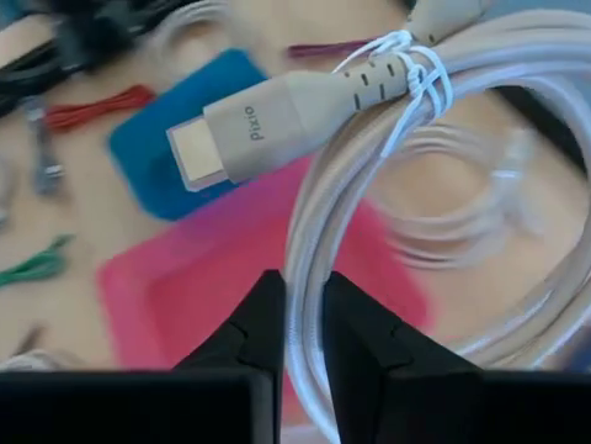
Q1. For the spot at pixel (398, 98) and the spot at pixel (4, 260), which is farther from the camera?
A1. the spot at pixel (4, 260)

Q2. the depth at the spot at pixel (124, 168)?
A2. 419 millimeters

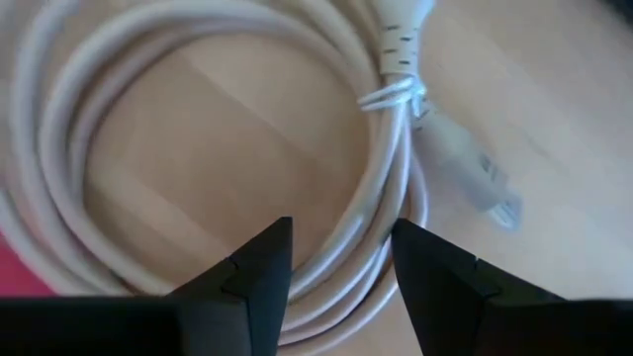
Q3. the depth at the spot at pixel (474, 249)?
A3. 124 millimeters

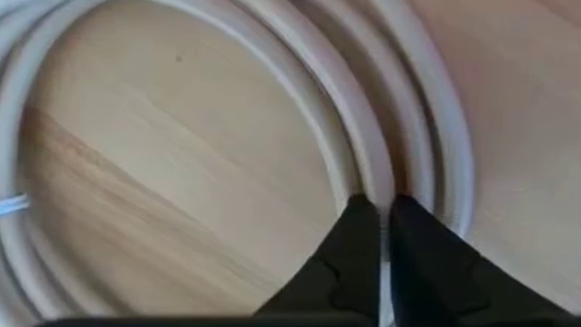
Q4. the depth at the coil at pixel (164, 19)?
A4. 121 millimeters

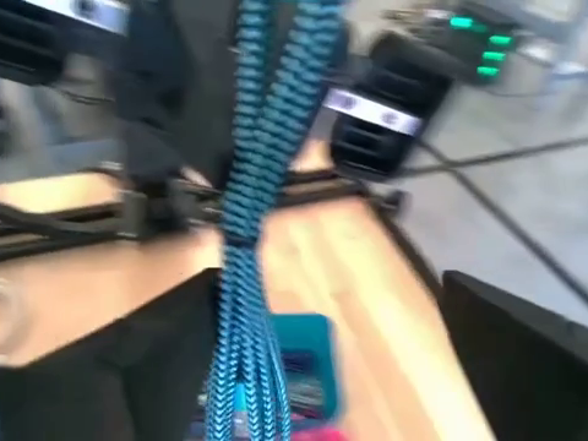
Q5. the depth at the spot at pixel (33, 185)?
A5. 715 millimeters

